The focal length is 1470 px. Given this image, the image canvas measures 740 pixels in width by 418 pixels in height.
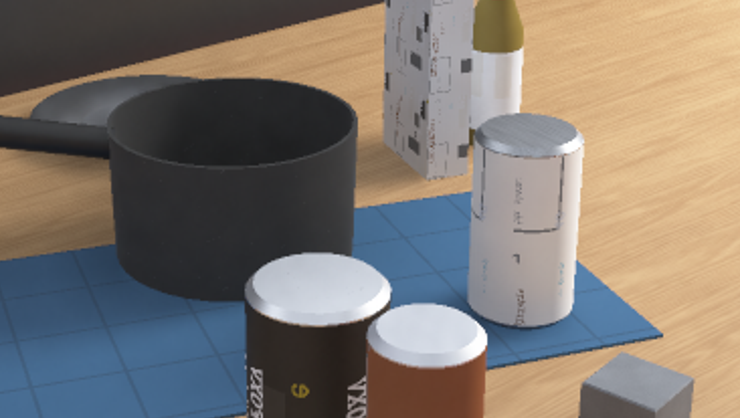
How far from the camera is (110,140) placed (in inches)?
37.75

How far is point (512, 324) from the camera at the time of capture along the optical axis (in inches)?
36.39

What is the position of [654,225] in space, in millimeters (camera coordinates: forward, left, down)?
(1078, -204, 11)

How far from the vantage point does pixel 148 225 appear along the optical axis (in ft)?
3.11

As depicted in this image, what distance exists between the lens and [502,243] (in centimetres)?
90.5

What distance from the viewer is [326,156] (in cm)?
94.1

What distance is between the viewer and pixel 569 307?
93.8 centimetres

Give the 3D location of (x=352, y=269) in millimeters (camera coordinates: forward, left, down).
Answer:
(762, 9, 31)

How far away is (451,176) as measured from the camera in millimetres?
1151

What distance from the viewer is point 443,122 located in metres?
1.13

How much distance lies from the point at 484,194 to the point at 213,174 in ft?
0.55

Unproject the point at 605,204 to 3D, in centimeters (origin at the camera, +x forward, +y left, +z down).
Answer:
(110.9, -17.4, -0.4)

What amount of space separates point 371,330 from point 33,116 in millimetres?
638

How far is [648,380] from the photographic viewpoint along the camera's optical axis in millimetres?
800

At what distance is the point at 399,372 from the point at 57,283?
396 millimetres
